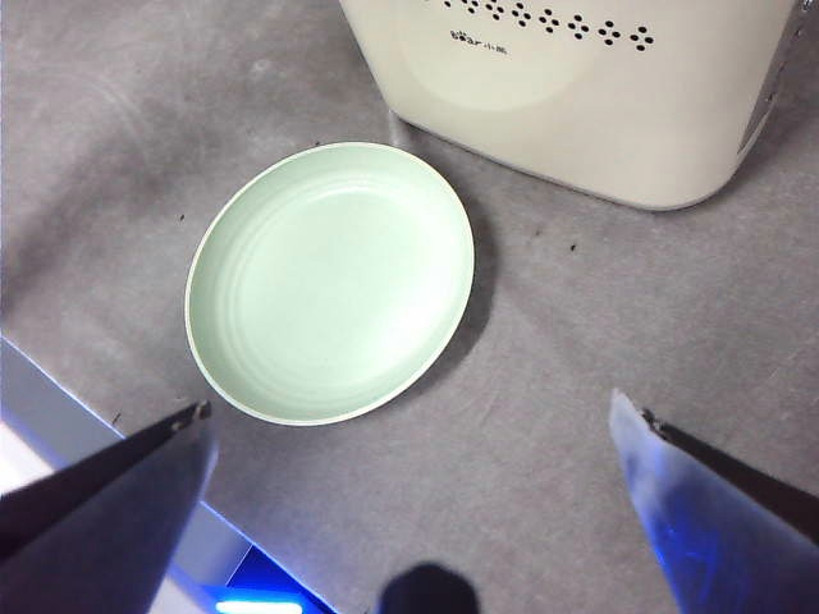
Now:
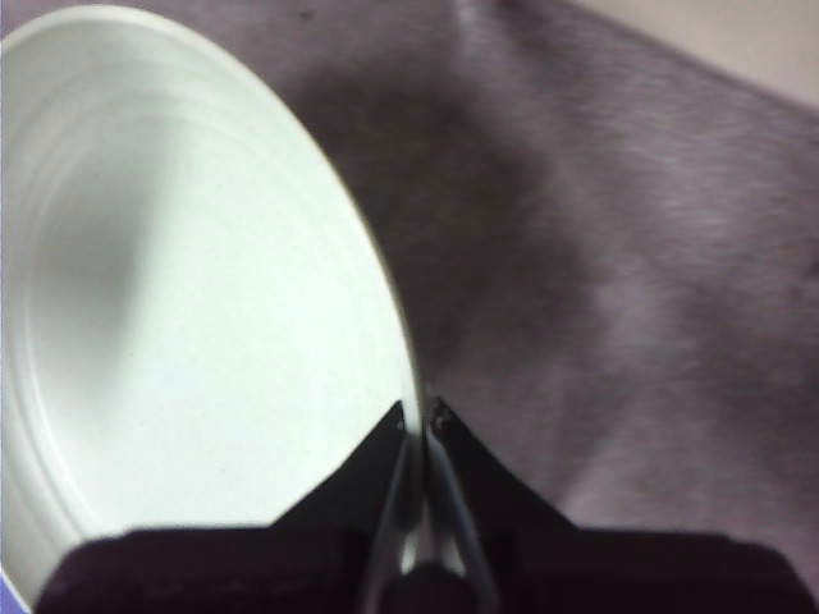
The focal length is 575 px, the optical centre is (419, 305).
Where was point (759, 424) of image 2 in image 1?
[517, 295]
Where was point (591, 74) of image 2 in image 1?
[447, 165]
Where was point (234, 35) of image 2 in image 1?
[276, 150]
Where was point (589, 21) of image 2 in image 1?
[445, 145]
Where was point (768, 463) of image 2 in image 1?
[521, 310]
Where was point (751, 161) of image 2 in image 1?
[510, 197]
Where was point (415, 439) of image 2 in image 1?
on the gripper
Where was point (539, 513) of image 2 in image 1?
on the gripper
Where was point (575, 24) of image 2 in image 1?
[439, 147]
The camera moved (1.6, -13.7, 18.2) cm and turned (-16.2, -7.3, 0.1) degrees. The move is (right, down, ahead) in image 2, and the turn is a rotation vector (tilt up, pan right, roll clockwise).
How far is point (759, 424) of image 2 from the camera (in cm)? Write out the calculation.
Match in image 1: (517, 295)
Lens distortion: small
Corrected for the turn = (517, 295) rotated by (16.2, 7.3, -0.1) degrees = (601, 124)
Disparity in y = 124 - 424 = -300 px
Pixels from centre = 124 - 305 = -181 px
Depth = (focal length * move down - pixels from centre * move ahead) / disparity = (575 * (-13.7) - (-181) * 18.2) / (-300) = (-7877.5 - (-3294.2)) / (-300) = -4583.3 / (-300) = 15.3 cm
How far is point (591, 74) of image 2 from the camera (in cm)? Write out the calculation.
Match in image 1: (447, 165)
Lens distortion: small
Corrected for the turn = (447, 165) rotated by (16.2, 7.3, -0.1) degrees = (529, -30)
Disparity in y = -30 - 74 = -104 px
Pixels from centre = -30 - 305 = -335 px
Depth = (focal length * move down - pixels from centre * move ahead) / disparity = (575 * (-13.7) - (-335) * 18.2) / (-104) = (-7877.5 - (-6097)) / (-104) = -1780.5 / (-104) = 17.1 cm
